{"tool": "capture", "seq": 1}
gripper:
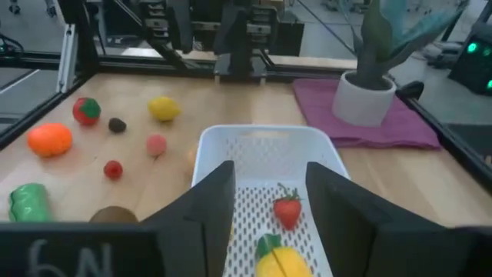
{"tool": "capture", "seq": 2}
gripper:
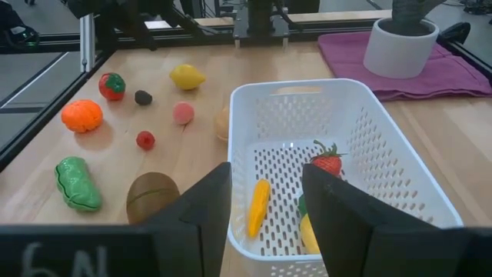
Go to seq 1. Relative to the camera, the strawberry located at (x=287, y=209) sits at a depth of 28 centimeters.
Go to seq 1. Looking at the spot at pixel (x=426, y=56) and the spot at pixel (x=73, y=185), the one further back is the spot at pixel (x=426, y=56).
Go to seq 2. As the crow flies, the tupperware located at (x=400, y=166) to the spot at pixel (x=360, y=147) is 7 centimeters.
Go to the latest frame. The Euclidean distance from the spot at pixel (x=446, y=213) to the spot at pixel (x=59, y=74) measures 289 centimeters.
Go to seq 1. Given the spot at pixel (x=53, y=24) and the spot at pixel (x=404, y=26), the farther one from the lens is the spot at pixel (x=53, y=24).
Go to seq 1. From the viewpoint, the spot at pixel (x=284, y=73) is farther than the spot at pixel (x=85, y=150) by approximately 24 centimeters.
